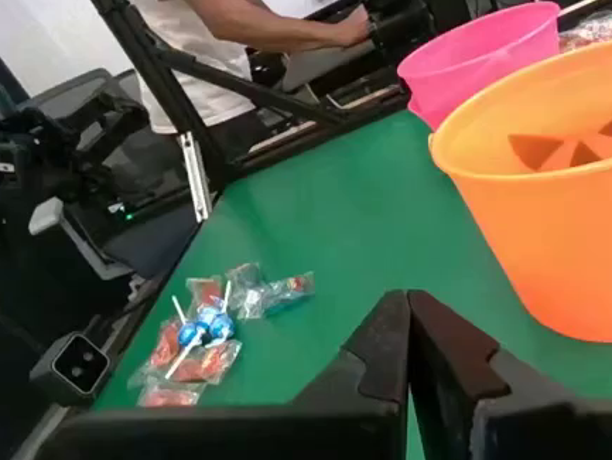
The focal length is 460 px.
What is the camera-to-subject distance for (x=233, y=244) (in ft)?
1.896

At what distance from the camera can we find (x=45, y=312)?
2.003 m

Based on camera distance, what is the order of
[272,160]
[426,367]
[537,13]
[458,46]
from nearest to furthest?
[426,367], [537,13], [458,46], [272,160]

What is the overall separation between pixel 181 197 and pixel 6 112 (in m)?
0.269

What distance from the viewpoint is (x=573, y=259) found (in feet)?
0.623

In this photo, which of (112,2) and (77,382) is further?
(112,2)

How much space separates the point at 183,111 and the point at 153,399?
0.479 meters

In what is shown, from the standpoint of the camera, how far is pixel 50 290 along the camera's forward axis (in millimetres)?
2008

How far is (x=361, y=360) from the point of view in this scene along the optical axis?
0.070m

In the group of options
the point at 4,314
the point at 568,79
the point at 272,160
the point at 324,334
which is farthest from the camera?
the point at 4,314

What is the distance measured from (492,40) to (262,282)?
0.331 metres

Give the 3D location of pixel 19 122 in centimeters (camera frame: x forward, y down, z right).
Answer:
(66.3, -14.4, -37.9)

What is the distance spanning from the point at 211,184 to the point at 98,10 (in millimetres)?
289

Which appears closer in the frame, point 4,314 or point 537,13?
point 537,13

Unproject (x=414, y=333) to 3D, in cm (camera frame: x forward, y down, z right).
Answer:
(8.4, 1.9, 2.1)

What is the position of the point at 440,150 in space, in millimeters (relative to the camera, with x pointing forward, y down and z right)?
(236, -42, 72)

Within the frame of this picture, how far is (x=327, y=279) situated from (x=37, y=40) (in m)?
2.282

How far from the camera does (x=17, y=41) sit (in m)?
2.145

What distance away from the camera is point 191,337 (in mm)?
414

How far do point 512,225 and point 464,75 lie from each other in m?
0.195

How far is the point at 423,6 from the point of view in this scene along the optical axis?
627 millimetres

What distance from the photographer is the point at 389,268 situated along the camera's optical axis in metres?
0.378

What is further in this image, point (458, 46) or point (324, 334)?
point (458, 46)
